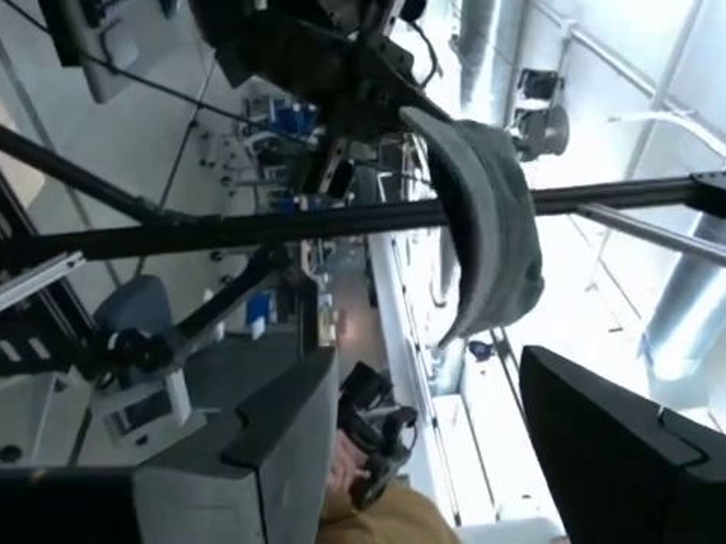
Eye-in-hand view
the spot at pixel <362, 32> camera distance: 0.35 m
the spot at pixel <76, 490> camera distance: 0.04 m
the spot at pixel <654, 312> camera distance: 2.25 m
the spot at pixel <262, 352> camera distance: 2.35 m
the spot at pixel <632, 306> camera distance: 3.10 m
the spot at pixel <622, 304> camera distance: 3.19 m
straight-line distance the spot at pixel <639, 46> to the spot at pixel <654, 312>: 1.70 m
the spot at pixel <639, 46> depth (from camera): 2.88 m
